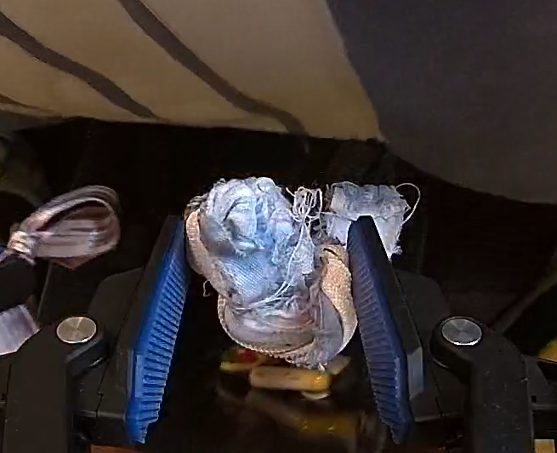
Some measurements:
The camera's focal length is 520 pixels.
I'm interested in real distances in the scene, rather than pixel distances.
The direct distance between the spot at pixel 132,354 and the spot at pixel 392,79 works out to 9.4 centimeters.
The segment joining the spot at pixel 11,157 and the spot at pixel 508,131 has a length of 49.4 centimeters.
In camera coordinates, the spot at pixel 204,345 has a depth of 44.5 centimeters.
